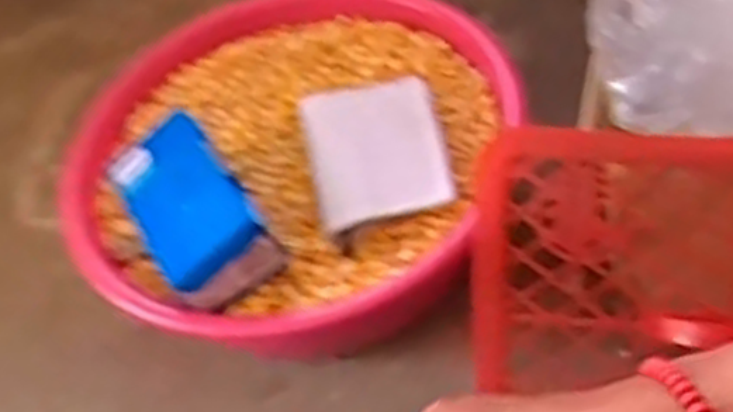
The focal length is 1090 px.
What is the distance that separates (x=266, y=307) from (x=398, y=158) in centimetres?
15.1

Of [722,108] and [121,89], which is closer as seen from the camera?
[722,108]

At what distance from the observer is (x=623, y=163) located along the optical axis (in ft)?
2.355

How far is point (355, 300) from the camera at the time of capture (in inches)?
31.83

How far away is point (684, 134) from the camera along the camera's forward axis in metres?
0.701

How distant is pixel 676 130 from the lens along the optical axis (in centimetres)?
70.3

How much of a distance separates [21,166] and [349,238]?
42.9cm

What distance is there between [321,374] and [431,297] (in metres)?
0.120

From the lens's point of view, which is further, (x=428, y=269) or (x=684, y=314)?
(x=428, y=269)

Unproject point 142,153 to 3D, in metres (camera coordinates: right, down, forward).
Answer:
(-0.166, -0.041, 0.855)

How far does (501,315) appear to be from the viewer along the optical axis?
0.778m

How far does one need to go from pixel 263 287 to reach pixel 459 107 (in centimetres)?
22.1

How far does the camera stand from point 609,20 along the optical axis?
72.0 cm

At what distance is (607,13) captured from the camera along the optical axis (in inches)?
28.49

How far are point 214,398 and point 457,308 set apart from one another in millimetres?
205

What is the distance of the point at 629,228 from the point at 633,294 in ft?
0.150

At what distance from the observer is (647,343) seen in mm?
733

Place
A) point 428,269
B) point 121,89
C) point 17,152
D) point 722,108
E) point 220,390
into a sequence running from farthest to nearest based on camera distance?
point 17,152 > point 121,89 > point 220,390 > point 428,269 > point 722,108

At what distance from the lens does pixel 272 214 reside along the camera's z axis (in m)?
0.877

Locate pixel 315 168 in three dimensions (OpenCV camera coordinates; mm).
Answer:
(-38, -30, 873)

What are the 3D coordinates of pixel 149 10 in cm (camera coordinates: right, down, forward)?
(-23.5, -21.6, 123.3)

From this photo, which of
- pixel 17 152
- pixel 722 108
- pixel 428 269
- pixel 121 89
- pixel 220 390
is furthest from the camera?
pixel 17 152

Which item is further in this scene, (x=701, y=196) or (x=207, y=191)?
(x=207, y=191)
